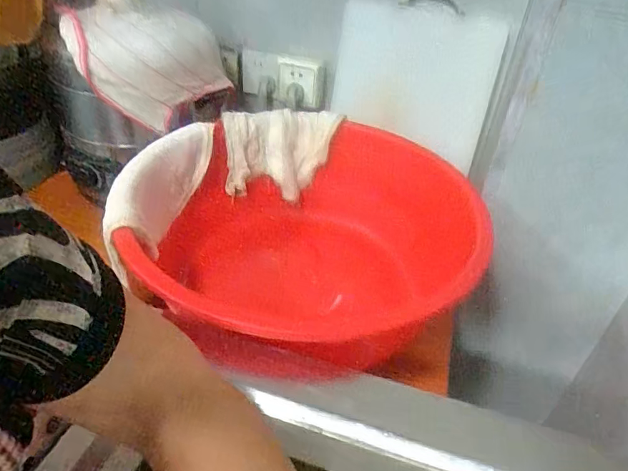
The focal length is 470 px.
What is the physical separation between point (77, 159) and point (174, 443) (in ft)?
1.820

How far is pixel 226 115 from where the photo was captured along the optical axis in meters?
0.688

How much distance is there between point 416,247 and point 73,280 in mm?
610

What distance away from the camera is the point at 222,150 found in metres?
0.710

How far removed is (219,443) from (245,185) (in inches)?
19.35

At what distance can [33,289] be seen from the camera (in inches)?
9.06

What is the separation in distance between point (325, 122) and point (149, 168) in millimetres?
263

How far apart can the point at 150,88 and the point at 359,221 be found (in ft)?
1.224

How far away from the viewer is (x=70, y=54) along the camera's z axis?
633mm

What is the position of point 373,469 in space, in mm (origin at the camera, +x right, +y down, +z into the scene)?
(49, 193, 391)

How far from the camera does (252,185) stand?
2.440 ft

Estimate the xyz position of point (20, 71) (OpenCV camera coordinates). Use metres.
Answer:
(-0.421, -0.234, 0.676)

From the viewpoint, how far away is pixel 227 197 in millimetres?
748

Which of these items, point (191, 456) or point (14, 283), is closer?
point (14, 283)

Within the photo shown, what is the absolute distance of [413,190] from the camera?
736 millimetres

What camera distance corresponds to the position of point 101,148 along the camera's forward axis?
2.299 ft

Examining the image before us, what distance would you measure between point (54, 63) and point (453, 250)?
652 mm

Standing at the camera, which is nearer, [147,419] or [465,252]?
[147,419]

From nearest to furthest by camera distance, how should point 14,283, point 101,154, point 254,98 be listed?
point 14,283
point 101,154
point 254,98

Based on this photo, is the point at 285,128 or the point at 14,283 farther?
the point at 285,128

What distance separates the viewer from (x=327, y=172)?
748 mm

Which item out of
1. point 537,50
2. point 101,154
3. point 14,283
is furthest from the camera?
point 101,154

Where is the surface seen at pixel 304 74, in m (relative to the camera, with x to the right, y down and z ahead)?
(-0.015, -0.243, 0.714)
